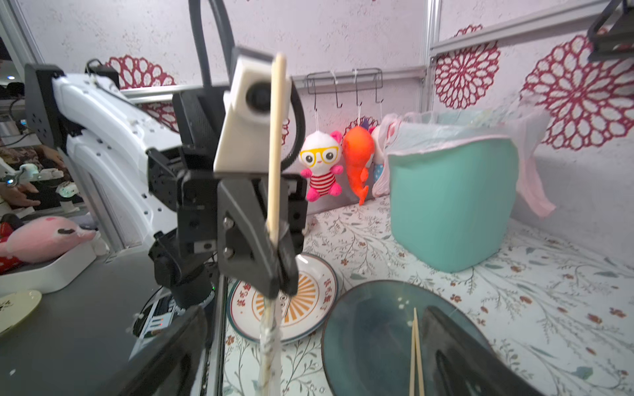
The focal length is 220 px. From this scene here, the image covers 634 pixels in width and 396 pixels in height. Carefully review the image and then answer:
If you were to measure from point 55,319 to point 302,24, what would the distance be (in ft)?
2.72

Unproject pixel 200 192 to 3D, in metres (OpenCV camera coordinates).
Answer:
(-0.078, -0.001, 0.150)

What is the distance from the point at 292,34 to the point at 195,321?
69.7cm

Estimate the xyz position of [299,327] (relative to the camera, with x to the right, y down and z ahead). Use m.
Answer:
(-0.024, 0.196, 0.349)

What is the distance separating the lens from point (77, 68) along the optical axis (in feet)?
1.65

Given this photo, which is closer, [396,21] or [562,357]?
[562,357]

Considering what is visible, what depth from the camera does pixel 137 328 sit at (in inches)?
15.24

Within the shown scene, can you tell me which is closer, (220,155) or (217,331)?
(220,155)

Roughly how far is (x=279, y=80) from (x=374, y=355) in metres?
0.34

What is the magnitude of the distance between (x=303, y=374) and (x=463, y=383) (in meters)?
0.29

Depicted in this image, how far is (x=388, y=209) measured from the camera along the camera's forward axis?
67.9 cm

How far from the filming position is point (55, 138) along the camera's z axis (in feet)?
1.01

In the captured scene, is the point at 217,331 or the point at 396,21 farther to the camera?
the point at 396,21

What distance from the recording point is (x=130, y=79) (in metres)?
0.54

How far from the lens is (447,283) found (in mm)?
409

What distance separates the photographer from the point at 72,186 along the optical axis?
2.799 ft

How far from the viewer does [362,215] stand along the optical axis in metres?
0.66

